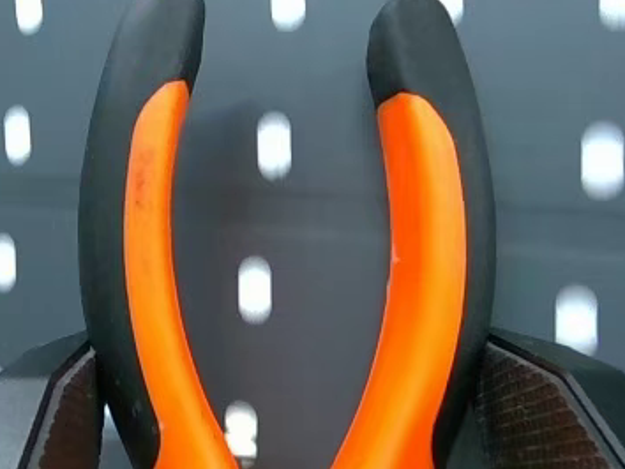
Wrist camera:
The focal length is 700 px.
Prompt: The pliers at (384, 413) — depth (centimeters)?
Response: Approximately 9.0 cm.

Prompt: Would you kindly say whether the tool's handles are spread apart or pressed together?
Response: The handles are spread apart, with a gap between them.

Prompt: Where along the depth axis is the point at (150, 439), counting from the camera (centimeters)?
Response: Approximately 8.3 cm.

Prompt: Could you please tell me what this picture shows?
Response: The picture shows a close-up of a hand tool's two curved orange and black handles in front of a dark grey panel with bright oval slots, with parts of the gripper visible at the lower corners.

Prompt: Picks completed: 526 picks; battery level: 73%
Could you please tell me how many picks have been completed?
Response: 526 picks have been completed.

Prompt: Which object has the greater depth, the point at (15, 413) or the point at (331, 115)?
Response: The point at (331, 115).

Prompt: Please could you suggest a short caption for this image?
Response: Orange and black handles against a slotted panel

